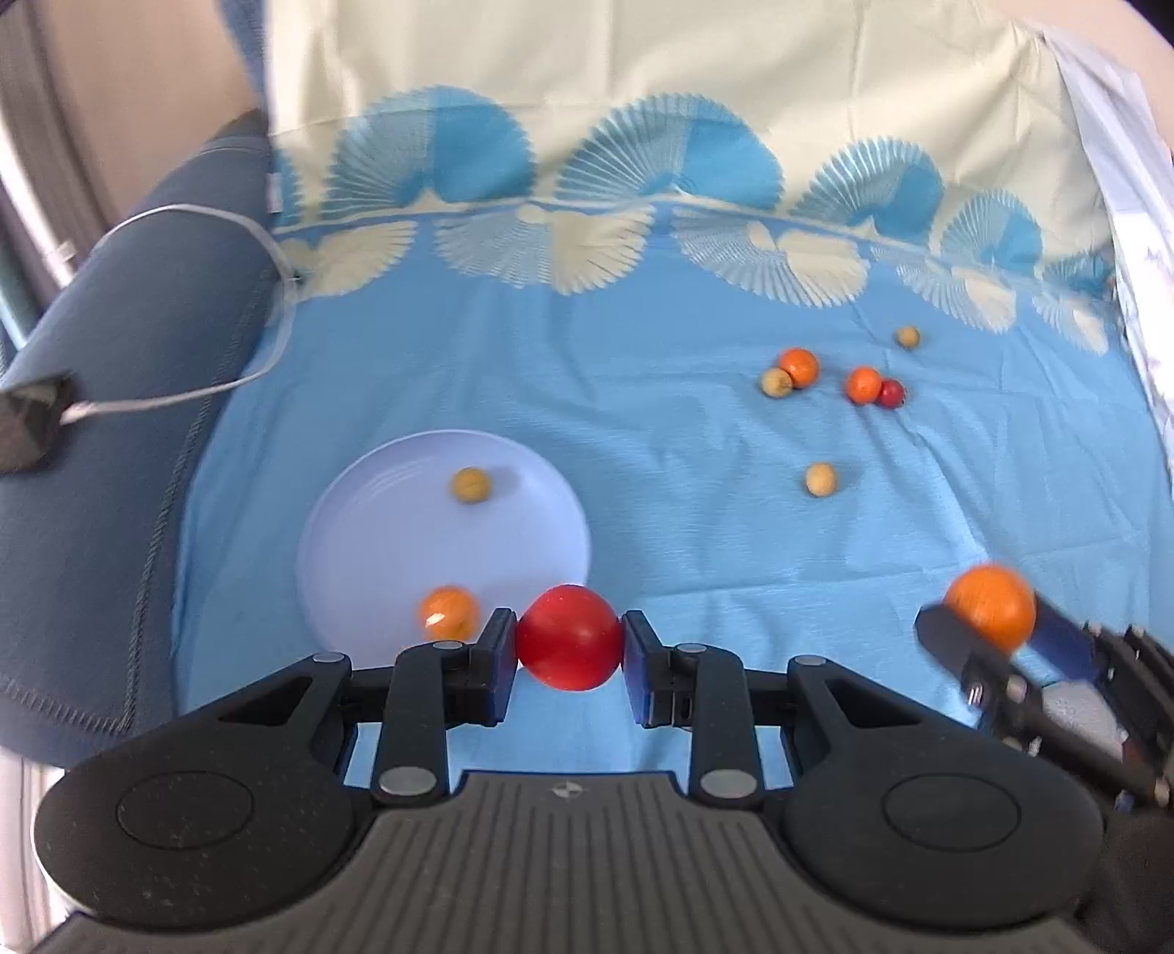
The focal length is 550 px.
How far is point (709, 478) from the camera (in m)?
0.421
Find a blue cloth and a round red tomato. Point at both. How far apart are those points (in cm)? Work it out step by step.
Blue cloth: at (1021, 452), depth: about 44.8 cm
Round red tomato: at (569, 637), depth: about 13.4 cm
Offset in the image plane: about 50.0 cm
Depth offset = 44.8 - 13.4 = 31.4 cm
Total distance = sqrt(offset in the image plane^2 + depth offset^2) = sqrt(50.0^2 + 31.4^2) = 59.0 cm
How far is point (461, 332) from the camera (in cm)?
49.4
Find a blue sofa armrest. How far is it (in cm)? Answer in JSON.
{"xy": [169, 306], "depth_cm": 35.5}
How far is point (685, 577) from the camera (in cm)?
37.2
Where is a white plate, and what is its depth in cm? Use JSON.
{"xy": [389, 534], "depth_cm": 37.6}
